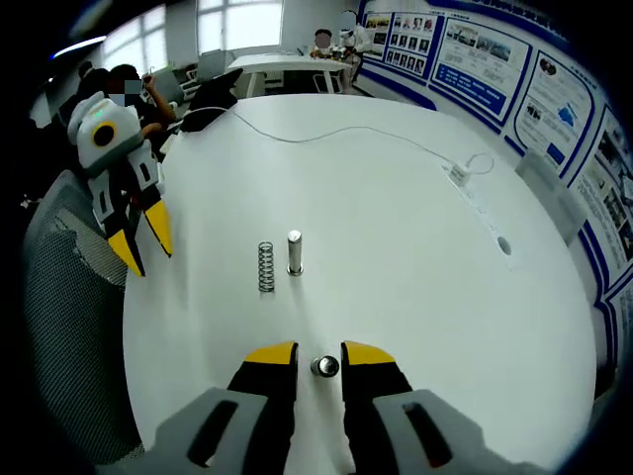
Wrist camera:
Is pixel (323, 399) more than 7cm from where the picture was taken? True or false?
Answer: true
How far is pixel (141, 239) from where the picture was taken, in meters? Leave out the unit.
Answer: 0.21
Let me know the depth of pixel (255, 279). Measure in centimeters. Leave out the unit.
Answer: 20
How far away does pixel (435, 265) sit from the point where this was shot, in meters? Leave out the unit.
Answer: 0.24
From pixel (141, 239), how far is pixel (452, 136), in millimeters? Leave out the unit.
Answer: 864
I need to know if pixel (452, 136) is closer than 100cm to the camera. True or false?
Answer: true
